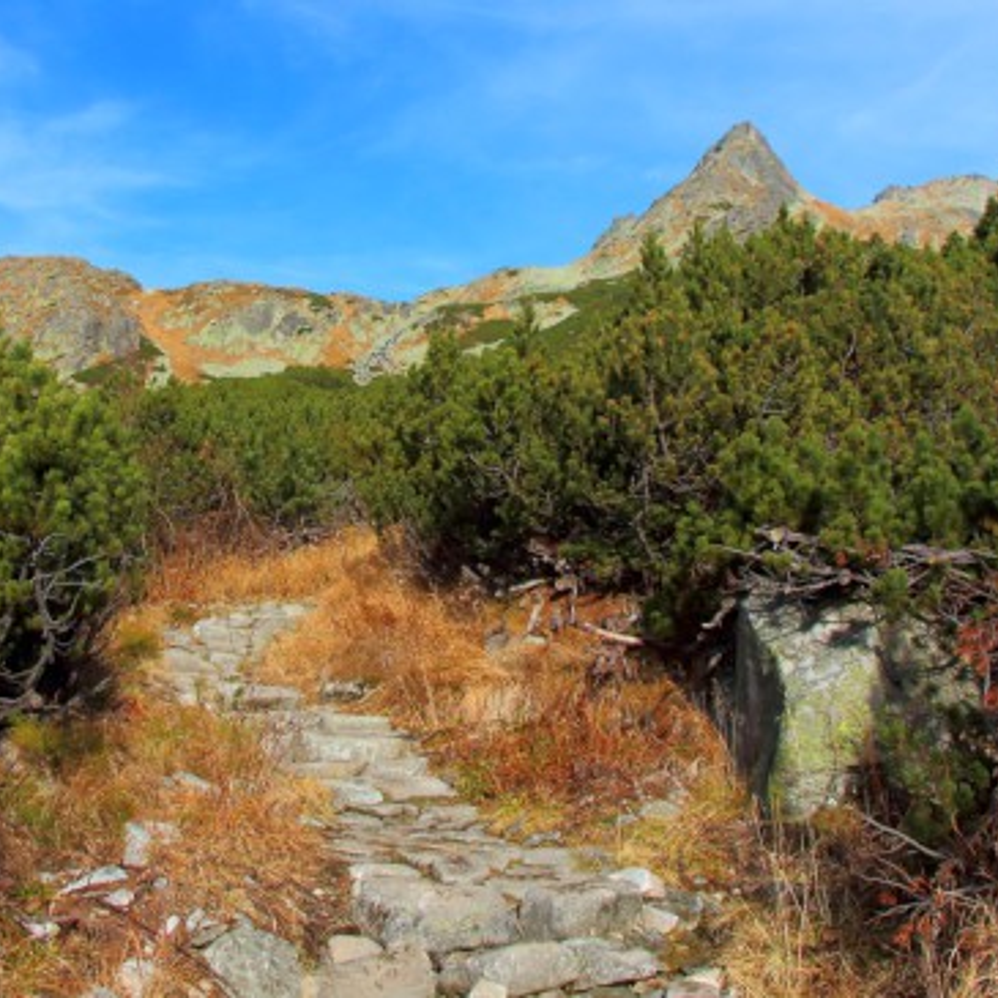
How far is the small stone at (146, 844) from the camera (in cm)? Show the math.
Endpoints: (122, 836), (178, 836)
Real size ≈ 20.9 cm
Apparent size = 178 - 122 = 56 px
Focal length ≈ 1130 px
Distance = focal length · real size / apparent size = 1130 · 20.9 / 56 = 421.7 cm
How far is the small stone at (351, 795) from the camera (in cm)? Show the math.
Endpoints: (331, 793), (383, 795)
Real size ≈ 24.6 cm
Apparent size = √((383 - 331)² + (795 - 793)²) = 52 px
Distance = focal length · real size / apparent size = 1130 · 24.6 / 52 = 534.6 cm
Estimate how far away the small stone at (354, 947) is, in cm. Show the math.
Endpoints: (326, 952), (380, 945)
Real size ≈ 19.0 cm
Apparent size = √((380 - 326)² + (952 - 945)²) = 54 px
Distance = focal length · real size / apparent size = 1130 · 19.0 / 54 = 397.6 cm
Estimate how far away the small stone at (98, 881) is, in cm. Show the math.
Endpoints: (60, 890), (129, 875)
Real size ≈ 24.4 cm
Apparent size = √((129 - 60)² + (890 - 875)²) = 71 px
Distance = focal length · real size / apparent size = 1130 · 24.4 / 71 = 388.3 cm
